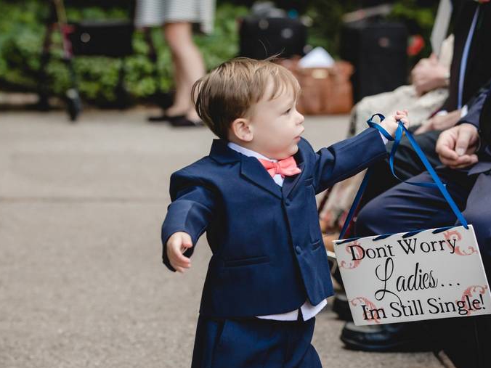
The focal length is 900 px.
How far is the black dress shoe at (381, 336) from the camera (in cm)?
347.7
